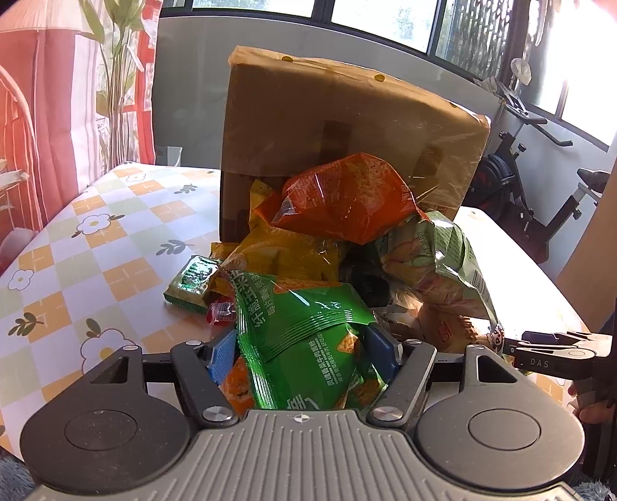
* **the spot at pixel (205, 476) camera range:** 0.040 meters.
* **point-to-point distance the spot at pixel (198, 317)–the spot at pixel (363, 269):** 0.160 meters.
* **depth of the spot at pixel (504, 463):** 0.037 meters.
* **direct distance the spot at pixel (504, 463)–the spot at pixel (296, 425):** 0.047 meters.
* **the spot at pixel (200, 194) depth value:** 0.444 meters.
* **camera-nearest of the spot at pixel (198, 317) and the spot at pixel (296, 425):** The spot at pixel (296, 425).
* **distance camera to the spot at pixel (389, 103):** 0.243 meters.
* **range to the spot at pixel (363, 269):** 0.267 meters.
